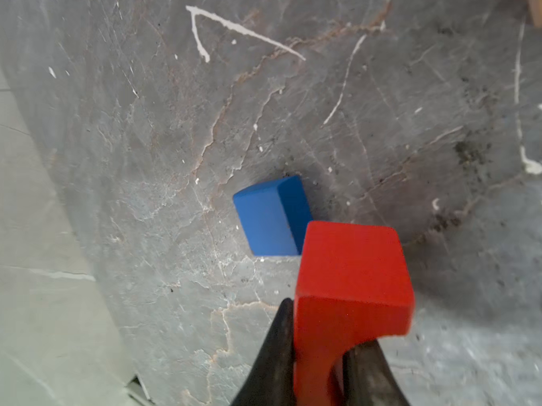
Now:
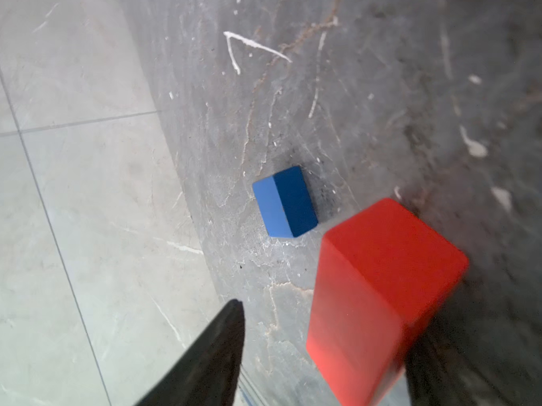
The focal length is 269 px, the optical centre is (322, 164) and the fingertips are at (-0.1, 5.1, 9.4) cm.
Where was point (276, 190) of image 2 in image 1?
[279, 203]
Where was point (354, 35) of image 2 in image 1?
[407, 45]
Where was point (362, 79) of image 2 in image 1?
[409, 91]
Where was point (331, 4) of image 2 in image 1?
[379, 8]
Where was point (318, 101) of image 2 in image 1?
[341, 107]
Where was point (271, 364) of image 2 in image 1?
[211, 393]
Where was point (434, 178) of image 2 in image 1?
[483, 192]
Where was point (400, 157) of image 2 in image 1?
[445, 171]
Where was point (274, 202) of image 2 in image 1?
[273, 217]
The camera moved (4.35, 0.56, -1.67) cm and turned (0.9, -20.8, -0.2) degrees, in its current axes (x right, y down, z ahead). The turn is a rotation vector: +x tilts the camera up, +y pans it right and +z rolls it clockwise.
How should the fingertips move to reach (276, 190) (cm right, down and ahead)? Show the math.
In image 1: (279, 203)
Lens distortion: small
With the camera's turn undone = (279, 203) rotated by (-0.9, 20.8, 0.2) degrees = (378, 208)
Shift in x = 378 - 276 = 102 px
Pixels from centre = 378 - 322 = 56 px
Depth = (focal length · move right - pixels from centre · move ahead) / shift = (269 · 4.35 - 56 · (-1.67)) / 102 = (1170.15 - (-93.52)) / 102 = 1263.67 / 102 = 12.4 cm
Right of the camera = (x - centre x) · depth / focal length = (276 - 322) · 12.4 / 269 = -2.1 cm
Down from the camera = (y - centre y) · depth / focal length = (190 - 164) · 12.4 / 269 = 1.2 cm
From the fingertips = (right, down, depth) - fingertips = (-2.1, 1.2, 12.4) - (-0.1, 5.1, 9.4) = (-2.0, -3.9, 3.0) cm
Would closing now pinch that exact spot? no
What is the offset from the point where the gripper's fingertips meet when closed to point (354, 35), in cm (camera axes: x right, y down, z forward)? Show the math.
In image 1: (407, 45)
Lens distortion: small
With the camera's turn undone = (407, 45) rotated by (-0.9, 20.8, 0.2) degrees = (534, 26)
Shift in x = 534 - 354 = 180 px
Pixels from centre = 534 - 322 = 212 px
Depth = (focal length · move right - pixels from centre · move ahead) / shift = (269 · 4.35 - 212 · (-1.67)) / 180 = (1170.15 - (-354.04)) / 180 = 1524.19 / 180 = 8.5 cm
Right of the camera ≈ 1.0 cm
Down from the camera ≈ -3.8 cm
From the fingertips = (right, down, depth) - fingertips = (1.0, -3.8, 8.5) - (-0.1, 5.1, 9.4) = (1.1, -8.9, -0.9) cm
Would closing now pinch that exact spot? no
